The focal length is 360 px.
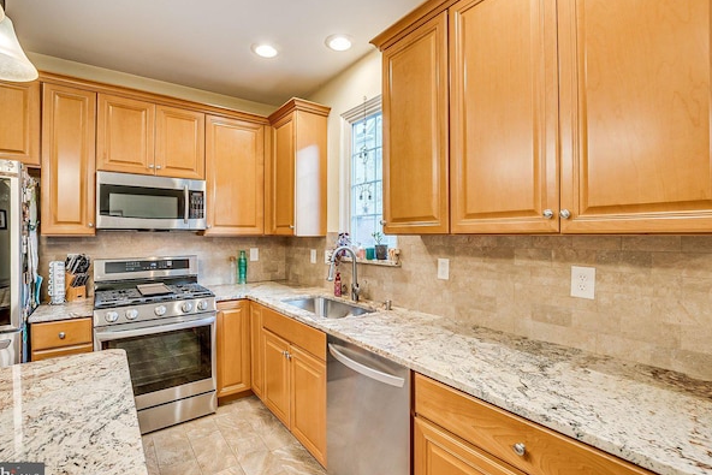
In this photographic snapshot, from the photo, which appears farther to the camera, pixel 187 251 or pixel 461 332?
pixel 187 251

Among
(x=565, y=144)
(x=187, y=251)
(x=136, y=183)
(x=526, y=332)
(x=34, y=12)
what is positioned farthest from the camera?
(x=187, y=251)

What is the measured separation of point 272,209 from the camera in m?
3.21

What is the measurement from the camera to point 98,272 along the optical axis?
8.66ft

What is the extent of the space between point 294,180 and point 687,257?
7.85ft

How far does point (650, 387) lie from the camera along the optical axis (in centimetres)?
112

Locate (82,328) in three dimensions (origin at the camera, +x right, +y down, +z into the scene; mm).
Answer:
(-1682, 560, 2145)

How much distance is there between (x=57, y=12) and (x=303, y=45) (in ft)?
4.73

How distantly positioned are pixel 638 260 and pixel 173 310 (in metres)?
2.57

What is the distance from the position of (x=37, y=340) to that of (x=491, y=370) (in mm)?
2434

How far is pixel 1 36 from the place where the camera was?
1.13 meters

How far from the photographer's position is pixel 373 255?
2457mm

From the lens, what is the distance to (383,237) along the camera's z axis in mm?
2483

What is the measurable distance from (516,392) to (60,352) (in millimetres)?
2471

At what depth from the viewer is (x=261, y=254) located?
351 centimetres

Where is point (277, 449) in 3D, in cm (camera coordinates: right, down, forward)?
(-49, 131, 220)

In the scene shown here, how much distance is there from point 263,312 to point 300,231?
0.70m

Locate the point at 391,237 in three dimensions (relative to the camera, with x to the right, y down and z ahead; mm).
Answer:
(234, -1, 2393)

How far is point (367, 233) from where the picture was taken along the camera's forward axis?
268 centimetres

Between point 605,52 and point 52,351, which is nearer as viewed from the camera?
point 605,52

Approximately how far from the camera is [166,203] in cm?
269

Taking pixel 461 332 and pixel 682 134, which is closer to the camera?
pixel 682 134

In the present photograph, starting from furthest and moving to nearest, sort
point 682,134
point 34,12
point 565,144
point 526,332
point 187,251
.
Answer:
point 187,251, point 34,12, point 526,332, point 565,144, point 682,134
